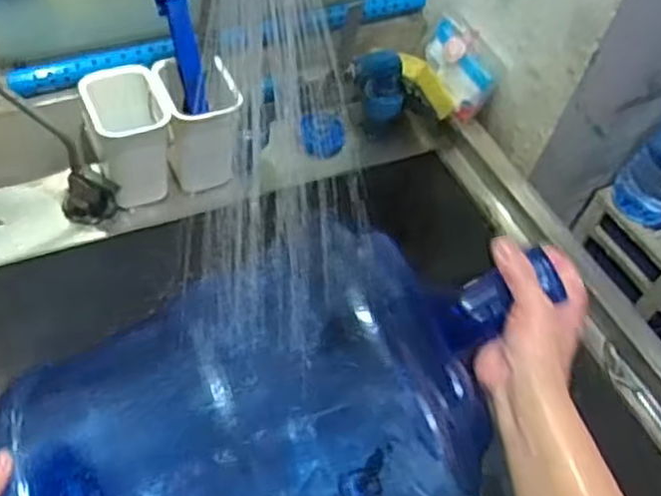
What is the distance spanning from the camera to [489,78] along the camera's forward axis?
2.640ft

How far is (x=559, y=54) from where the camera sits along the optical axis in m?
0.735

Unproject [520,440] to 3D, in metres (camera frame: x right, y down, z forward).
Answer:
(0.131, 0.133, 0.505)

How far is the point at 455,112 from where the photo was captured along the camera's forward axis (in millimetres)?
825

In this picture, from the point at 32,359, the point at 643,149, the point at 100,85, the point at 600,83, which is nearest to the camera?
the point at 100,85

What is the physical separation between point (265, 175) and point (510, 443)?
399mm

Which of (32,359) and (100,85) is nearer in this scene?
(100,85)

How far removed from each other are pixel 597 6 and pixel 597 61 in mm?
52

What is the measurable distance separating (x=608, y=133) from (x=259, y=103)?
1.271ft

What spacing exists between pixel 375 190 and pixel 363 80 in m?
0.155

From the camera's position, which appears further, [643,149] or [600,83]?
[643,149]

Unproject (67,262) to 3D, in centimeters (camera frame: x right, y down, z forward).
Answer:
(-40.4, 2.3, 107.7)

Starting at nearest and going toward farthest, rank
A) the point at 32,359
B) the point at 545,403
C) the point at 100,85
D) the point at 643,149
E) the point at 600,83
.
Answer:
1. the point at 545,403
2. the point at 100,85
3. the point at 600,83
4. the point at 643,149
5. the point at 32,359

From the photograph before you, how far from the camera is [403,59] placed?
31.13 inches

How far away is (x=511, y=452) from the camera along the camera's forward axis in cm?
50.9

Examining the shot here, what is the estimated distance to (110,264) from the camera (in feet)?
3.675

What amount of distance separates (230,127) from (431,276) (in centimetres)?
30.5

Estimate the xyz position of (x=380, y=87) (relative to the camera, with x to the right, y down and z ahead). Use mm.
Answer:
(53, -173, 793)

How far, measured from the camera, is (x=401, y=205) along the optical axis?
88.8 centimetres

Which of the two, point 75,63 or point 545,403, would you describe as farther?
point 75,63

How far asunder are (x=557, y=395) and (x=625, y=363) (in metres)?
0.217

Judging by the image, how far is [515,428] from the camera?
1.672 ft

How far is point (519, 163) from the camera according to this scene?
2.727ft
